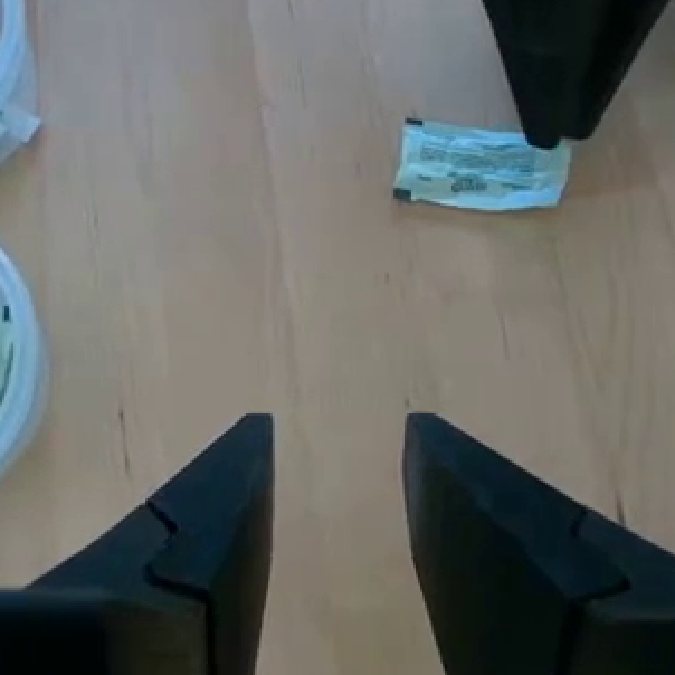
For a two-finger grasp, how wide is the lone Truvia sachet?
a. 3 centimeters b. 5 centimeters
a
Range to the lone Truvia sachet?
a. 13 centimeters b. 27 centimeters c. 57 centimeters d. 119 centimeters
b
What's the real length of the lone Truvia sachet, longest dimension?
a. 3 centimeters b. 4 centimeters c. 6 centimeters
c
